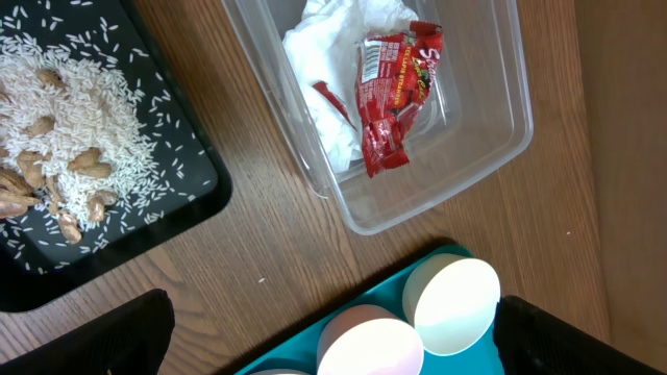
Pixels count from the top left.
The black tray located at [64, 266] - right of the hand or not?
no

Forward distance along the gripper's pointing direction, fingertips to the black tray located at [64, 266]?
14.8 cm

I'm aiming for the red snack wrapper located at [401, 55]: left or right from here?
right

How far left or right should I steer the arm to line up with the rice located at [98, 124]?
17.9 cm to the left

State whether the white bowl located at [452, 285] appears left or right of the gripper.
right

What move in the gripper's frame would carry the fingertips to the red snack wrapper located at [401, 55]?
5.4 cm to the right; 4.9 cm up; 21.9 cm forward

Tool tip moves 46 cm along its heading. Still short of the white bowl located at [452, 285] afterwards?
no

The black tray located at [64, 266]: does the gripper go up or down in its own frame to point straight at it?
down

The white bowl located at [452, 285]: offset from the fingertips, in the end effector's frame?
13.0 cm to the right; 18.6 cm down; 21.5 cm forward

